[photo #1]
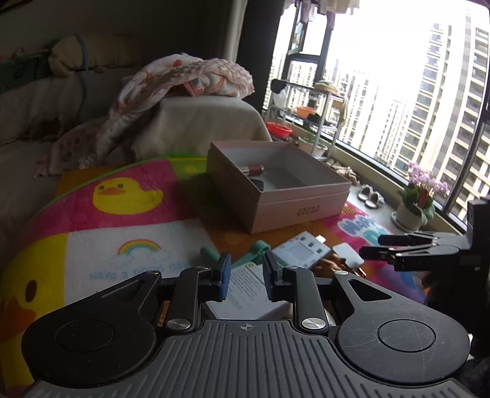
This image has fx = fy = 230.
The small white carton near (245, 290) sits 7.7 inches from the camera.
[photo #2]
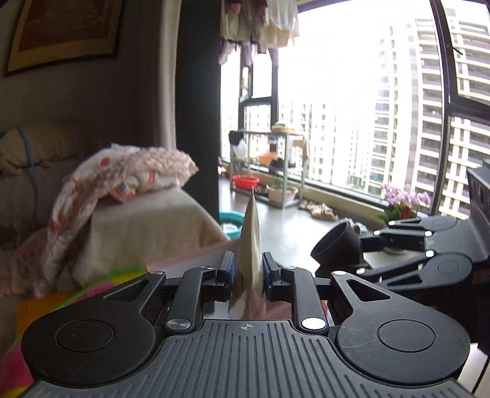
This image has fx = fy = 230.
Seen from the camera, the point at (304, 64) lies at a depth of 87.0 inches.
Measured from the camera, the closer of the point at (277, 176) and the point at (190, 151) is the point at (190, 151).
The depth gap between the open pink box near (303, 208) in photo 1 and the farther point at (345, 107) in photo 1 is 66.1 inches.
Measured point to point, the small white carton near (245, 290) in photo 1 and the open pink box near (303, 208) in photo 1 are 7.2 inches apart.
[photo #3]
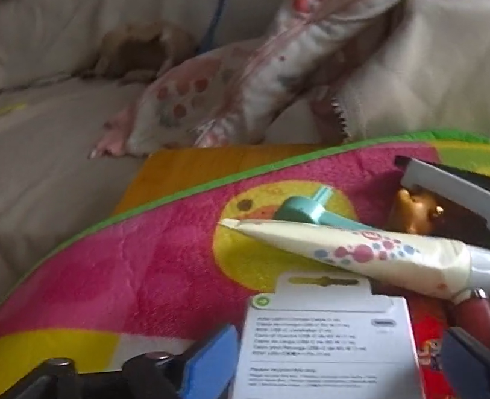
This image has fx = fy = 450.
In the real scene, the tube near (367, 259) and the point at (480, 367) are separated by 3.6 inches, point to point.
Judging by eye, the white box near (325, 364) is 5.8 inches from the camera.
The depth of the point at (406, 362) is 5.7 inches.
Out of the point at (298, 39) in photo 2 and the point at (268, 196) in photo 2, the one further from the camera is the point at (268, 196) in photo 2.
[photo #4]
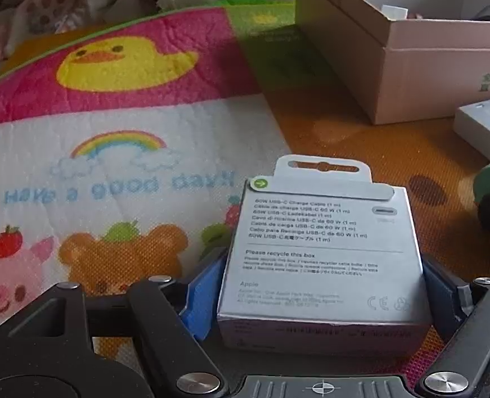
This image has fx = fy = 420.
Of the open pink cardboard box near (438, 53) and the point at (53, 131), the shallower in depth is the open pink cardboard box near (438, 53).
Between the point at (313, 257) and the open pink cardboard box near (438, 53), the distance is 6.3 inches.
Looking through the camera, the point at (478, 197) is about 6.9 inches away.
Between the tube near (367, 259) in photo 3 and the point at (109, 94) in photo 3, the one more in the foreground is the tube near (367, 259) in photo 3.
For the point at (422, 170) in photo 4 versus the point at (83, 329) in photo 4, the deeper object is the point at (422, 170) in photo 4.
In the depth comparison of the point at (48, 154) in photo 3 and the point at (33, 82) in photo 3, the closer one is the point at (48, 154) in photo 3.
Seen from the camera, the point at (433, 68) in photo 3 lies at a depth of 13.7 inches.
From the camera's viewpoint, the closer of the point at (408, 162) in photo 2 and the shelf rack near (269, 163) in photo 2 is the point at (408, 162) in photo 2.
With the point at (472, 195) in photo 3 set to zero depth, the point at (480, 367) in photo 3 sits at -5.0 inches.
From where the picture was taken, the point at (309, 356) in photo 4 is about 5.0 inches away.
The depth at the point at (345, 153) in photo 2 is 87.9 inches.
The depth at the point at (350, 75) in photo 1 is 84.6 inches.
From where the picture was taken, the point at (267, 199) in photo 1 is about 11.7 inches away.
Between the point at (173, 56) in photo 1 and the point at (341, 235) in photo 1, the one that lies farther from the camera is the point at (173, 56) in photo 1.
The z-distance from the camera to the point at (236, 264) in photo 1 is 9.4 inches.
